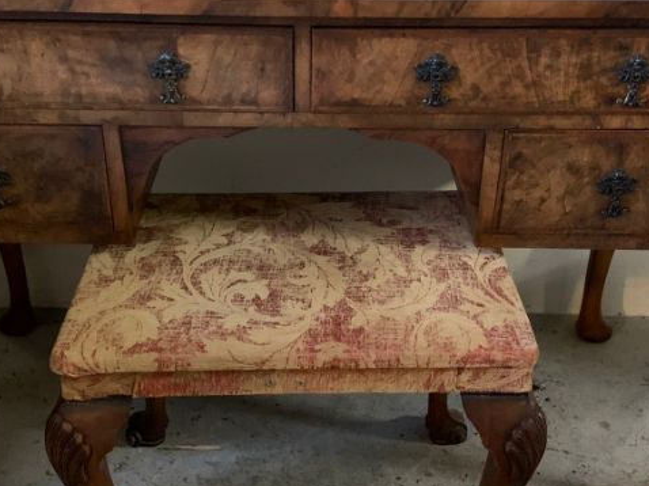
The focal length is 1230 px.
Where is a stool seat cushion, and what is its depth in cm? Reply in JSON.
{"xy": [296, 302], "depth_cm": 134.6}
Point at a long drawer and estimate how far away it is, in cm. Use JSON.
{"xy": [539, 68], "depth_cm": 129.1}
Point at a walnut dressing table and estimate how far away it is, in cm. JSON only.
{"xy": [304, 29], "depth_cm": 127.2}
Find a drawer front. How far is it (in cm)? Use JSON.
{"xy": [68, 65], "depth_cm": 129.9}
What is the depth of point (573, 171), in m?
1.350
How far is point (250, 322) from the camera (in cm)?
131.5
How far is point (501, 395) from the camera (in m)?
1.318
